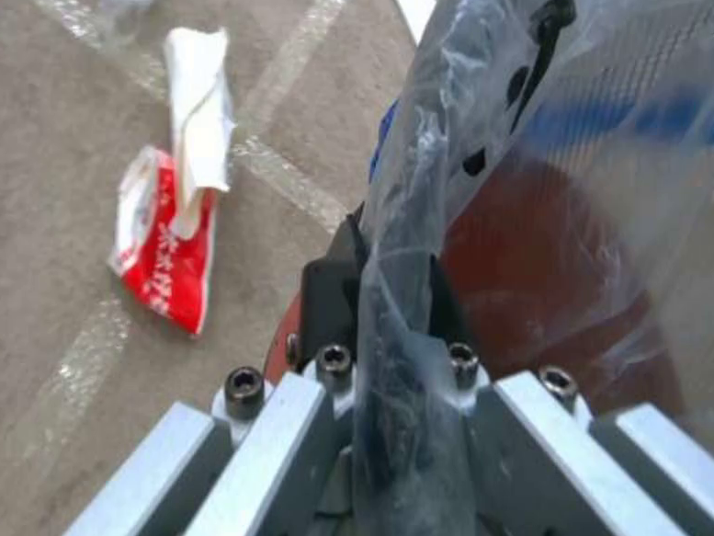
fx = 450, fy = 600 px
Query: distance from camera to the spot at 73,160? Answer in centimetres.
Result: Roughly 46.8 centimetres from the viewpoint.
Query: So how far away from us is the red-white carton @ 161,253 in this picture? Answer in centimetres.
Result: Looks like 43.0 centimetres.
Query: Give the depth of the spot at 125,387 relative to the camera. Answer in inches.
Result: Estimated at 16.0 inches.
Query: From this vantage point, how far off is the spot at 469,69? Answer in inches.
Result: The camera is 4.4 inches from the spot at 469,69.
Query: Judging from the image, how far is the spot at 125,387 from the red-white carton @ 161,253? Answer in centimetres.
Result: My estimate is 10.1 centimetres.
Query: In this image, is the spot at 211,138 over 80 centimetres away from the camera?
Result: no
